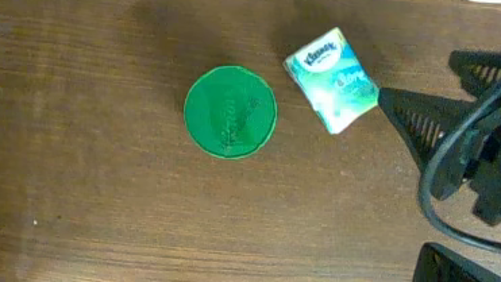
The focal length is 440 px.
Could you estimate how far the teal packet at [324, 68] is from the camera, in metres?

It's 0.361m away.

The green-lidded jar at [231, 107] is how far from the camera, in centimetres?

31.0cm or so.

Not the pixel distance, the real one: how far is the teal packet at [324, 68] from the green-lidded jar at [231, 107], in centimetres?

Estimated: 10.0cm.

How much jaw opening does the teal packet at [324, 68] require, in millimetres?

It measures about 51mm.

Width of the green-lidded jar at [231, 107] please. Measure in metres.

roughly 0.065m

